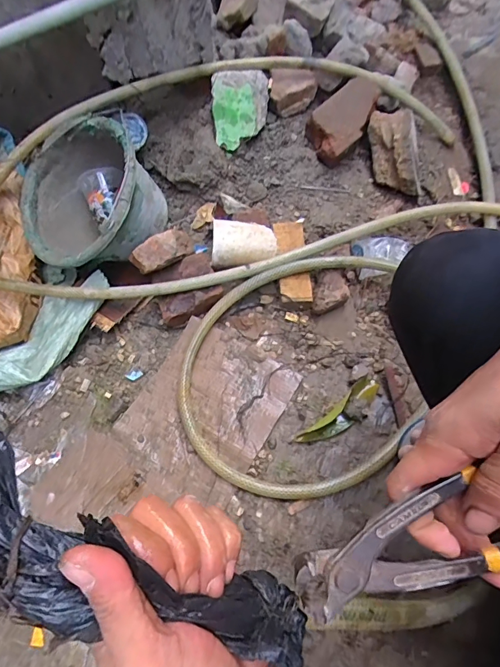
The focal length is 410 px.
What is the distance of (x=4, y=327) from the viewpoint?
0.697 m

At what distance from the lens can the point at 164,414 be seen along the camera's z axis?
683 mm

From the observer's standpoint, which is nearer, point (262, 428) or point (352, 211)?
point (262, 428)

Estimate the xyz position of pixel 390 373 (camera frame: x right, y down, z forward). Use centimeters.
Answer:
(23.4, 6.7, 68.5)

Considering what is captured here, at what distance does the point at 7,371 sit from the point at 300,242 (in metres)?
0.550

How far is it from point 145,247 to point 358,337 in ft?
1.328

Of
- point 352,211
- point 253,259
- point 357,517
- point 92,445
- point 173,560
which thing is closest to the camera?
point 173,560

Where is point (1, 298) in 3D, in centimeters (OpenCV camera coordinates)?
(-42.6, -6.0, 70.3)

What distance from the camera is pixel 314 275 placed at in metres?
0.751

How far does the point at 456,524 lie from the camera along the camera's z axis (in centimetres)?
24.1

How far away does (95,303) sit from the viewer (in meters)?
0.711

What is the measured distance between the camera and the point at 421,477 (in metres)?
0.228

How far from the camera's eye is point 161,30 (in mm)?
754

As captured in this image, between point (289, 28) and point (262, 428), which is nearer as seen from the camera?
point (262, 428)

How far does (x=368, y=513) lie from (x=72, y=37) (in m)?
0.947

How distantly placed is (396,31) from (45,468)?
3.881ft

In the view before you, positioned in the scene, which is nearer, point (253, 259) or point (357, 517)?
point (357, 517)

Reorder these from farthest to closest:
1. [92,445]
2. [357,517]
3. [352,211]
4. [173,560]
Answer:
[352,211]
[92,445]
[357,517]
[173,560]

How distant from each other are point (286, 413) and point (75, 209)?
1.823ft

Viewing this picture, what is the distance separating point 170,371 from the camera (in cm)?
71.6

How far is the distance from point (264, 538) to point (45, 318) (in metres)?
0.537

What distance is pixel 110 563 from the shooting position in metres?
0.178

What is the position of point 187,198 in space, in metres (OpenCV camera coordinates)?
(-0.128, -0.278, 0.847)
